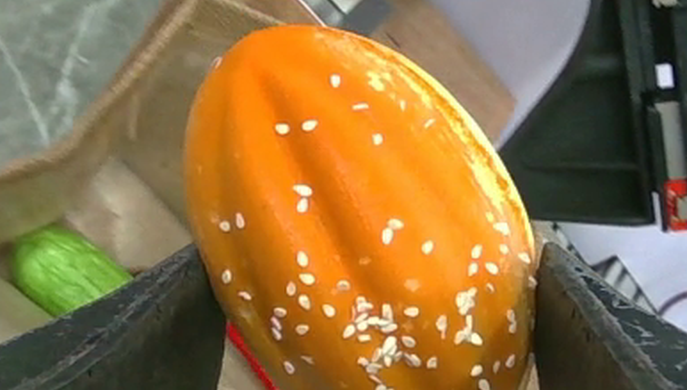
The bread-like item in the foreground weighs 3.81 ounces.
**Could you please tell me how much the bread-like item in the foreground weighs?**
3.81 ounces

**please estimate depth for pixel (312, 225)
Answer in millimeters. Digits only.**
116

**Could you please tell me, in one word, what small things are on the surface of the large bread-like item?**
Seeds

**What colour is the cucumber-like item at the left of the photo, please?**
Bright green

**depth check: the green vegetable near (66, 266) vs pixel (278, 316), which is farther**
green vegetable near (66, 266)

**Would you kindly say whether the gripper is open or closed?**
The gripper is partly open, with its jaws on either side of the bread-like item.

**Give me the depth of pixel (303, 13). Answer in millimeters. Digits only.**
704

